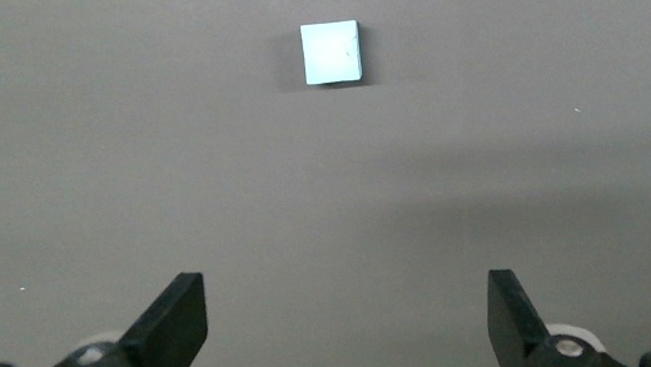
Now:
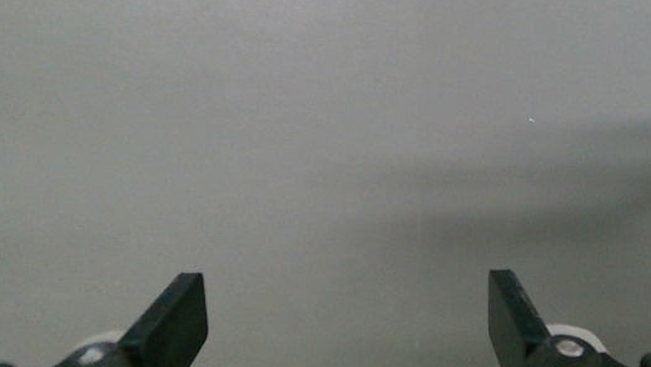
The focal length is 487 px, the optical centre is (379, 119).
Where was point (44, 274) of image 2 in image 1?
[100, 278]
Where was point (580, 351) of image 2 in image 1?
on the gripper
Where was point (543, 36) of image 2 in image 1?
[587, 25]
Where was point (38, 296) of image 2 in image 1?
[95, 299]
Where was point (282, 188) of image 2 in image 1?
[328, 187]
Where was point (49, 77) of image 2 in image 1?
[96, 85]
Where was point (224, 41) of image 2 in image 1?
[266, 43]
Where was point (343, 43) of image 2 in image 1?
[385, 40]
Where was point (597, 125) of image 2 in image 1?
[644, 113]
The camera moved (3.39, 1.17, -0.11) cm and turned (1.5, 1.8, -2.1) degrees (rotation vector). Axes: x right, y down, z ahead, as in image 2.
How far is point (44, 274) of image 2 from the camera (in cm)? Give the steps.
In image 1: (100, 278)
Lens distortion: small
Without the rotation = (100, 278) rotated by (-1.5, -1.8, 2.1) degrees = (71, 284)
Disparity in x = 71 − 44 = 27 px
Pixels from centre = 71 − 379 = -308 px
Depth = (focal length × move right − pixels from centre × move ahead) / disparity = (487 × 3.39 − (-308) × (-0.11)) / 27 = (1650.93 − 33.88) / 27 = 1617.05 / 27 = 59.9 cm
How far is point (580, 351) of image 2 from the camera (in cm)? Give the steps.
In image 1: it moves with the camera, so can't triangulate
Estimated depth ≈ 10.3 cm
